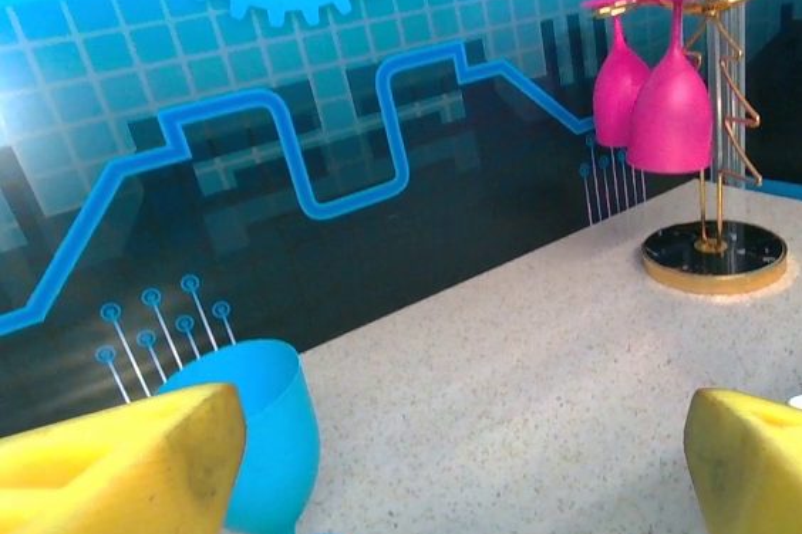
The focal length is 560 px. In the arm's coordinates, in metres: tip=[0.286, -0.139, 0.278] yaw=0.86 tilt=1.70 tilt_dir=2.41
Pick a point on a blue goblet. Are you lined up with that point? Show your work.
Blue goblet: at (279, 466)
Going straight down, the gripper lands: below the image
Error right in the image ≈ -0.122 m
Error up in the image ≈ 0.150 m
Image right, in the arm's axes = (cos(yaw), sin(yaw)) = (cos(0.86), sin(0.86)) = (0.652, 0.758)
Image up, in the arm's axes = (-sin(yaw), cos(yaw)) = (-0.758, 0.652)
Move = error right * image right + error up * image up = -0.122 * (0.652, 0.758) + 0.150 * (-0.758, 0.652) = (-0.193, 0.005) m
Target = tip + move = (0.286, -0.139) + (-0.193, 0.005) = (0.093, -0.134) m
Length of the move = sqrt((-0.193)^2 + 0.005^2) = 0.193 m
Lined up (within 0.02 m)? 0.193 >= 0.02, so no
